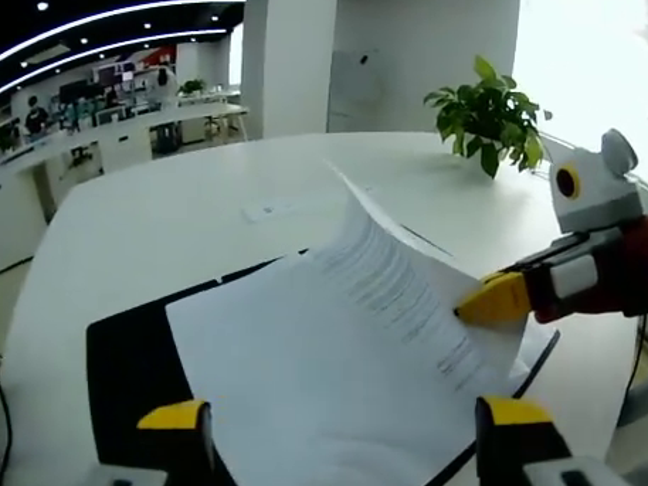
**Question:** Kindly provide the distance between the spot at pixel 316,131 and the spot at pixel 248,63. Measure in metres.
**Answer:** ~1.037 m

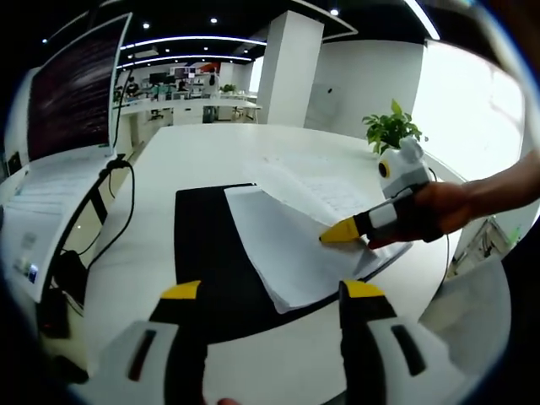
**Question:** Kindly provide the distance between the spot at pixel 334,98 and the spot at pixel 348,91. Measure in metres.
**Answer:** ~0.347 m

